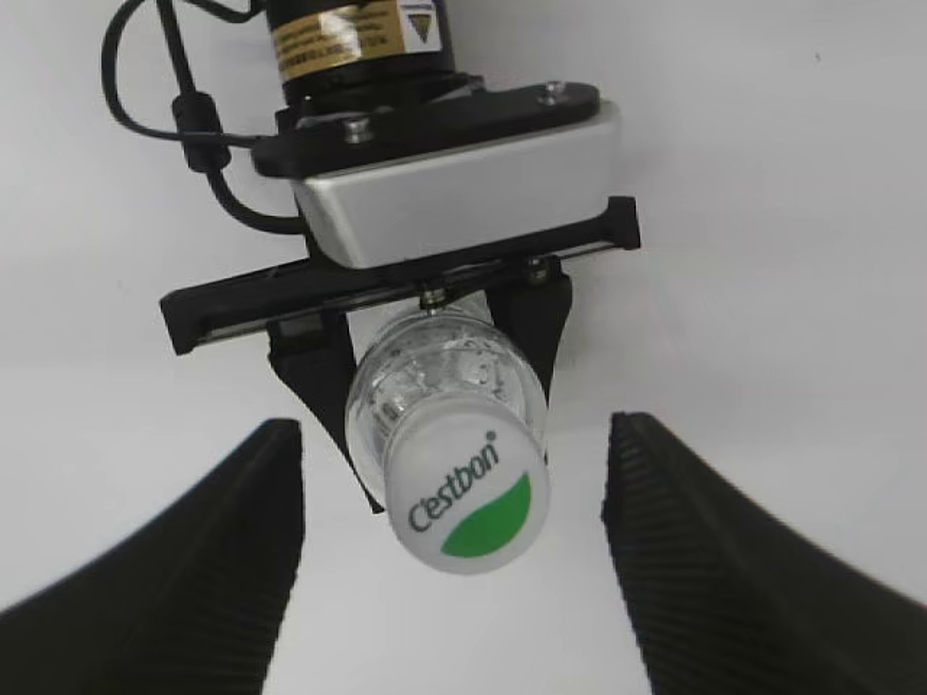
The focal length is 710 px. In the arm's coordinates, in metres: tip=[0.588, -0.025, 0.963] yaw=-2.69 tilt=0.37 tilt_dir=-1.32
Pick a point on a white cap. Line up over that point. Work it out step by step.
White cap: pixel (468, 485)
Where the gripper would land: (453, 451)
Gap right in the image ≈ 0.002 m
Gap up in the image ≈ -0.007 m
Image right, in the arm's axes = (cos(yaw), sin(yaw)) = (cos(-2.69), sin(-2.69)) = (-0.900, -0.436)
Image up, in the arm's axes = (-sin(yaw), cos(yaw)) = (0.436, -0.900)
Move = gap right × image right + gap up × image up = 0.002 × (-0.900, -0.436) + (-0.007) × (0.436, -0.900) = (-0.005, 0.005) m
Target = tip + move = (0.588, -0.025) + (-0.005, 0.005) = (0.583, -0.020) m
Length of the move = √((-0.005)² + 0.005²) = 0.007 m
Lined up to begin with (within 0.02 m)? 0.007 < 0.02, so yes
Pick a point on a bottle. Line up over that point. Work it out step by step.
Bottle: pixel (445, 401)
Where the gripper would land: (453, 451)
Gap right in the image ≈ -0.001 m
Gap up in the image ≈ 0.008 m
Image right, in the arm's axes = (cos(yaw), sin(yaw)) = (cos(-2.69), sin(-2.69)) = (-0.900, -0.436)
Image up, in the arm's axes = (-sin(yaw), cos(yaw)) = (0.436, -0.900)
Move = gap right × image right + gap up × image up = -0.001 × (-0.900, -0.436) + 0.008 × (0.436, -0.900) = (0.004, -0.007) m
Target = tip + move = (0.588, -0.025) + (0.004, -0.007) = (0.592, -0.032) m
Length of the move = √(0.004² + (-0.007)²) = 0.008 m
Lined up to begin with (within 0.02 m)? 0.008 < 0.02, so yes
